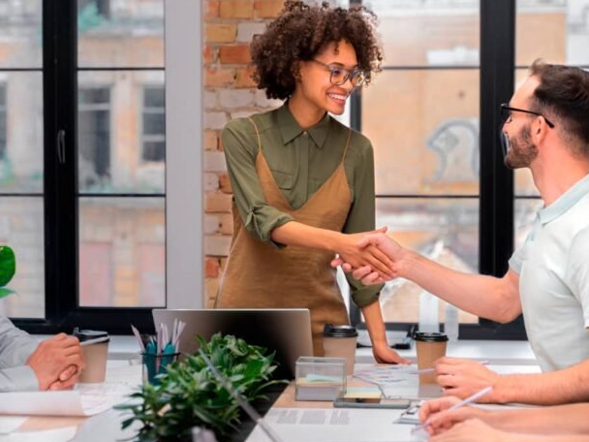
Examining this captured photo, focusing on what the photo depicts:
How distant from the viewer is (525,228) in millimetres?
4052

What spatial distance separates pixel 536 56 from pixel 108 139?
1738mm

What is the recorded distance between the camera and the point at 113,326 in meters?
4.21

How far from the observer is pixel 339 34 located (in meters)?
2.90

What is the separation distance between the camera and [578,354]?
205cm

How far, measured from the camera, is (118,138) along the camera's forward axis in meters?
4.18

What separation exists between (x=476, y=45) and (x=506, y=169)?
51cm

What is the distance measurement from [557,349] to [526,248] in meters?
0.28

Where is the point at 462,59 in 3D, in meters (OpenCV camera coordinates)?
(0.67, -0.64, 4.07)

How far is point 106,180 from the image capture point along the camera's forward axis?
4.20 metres

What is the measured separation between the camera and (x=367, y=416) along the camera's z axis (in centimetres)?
197

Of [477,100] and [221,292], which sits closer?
[221,292]

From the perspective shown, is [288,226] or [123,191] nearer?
[288,226]

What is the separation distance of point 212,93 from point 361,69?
1057 mm

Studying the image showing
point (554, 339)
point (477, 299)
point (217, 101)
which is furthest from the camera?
point (217, 101)

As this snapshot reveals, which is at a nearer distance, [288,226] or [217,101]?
[288,226]

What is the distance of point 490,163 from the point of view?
404 centimetres

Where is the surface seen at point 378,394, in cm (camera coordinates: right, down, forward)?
(18, 36, 215)

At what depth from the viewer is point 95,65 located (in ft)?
13.7

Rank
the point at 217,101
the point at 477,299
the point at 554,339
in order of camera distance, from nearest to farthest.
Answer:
the point at 554,339 → the point at 477,299 → the point at 217,101

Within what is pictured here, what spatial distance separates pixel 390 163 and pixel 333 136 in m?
1.14

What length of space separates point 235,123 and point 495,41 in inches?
59.0

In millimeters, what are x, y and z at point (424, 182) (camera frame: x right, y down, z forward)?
(519, -152, 4093)
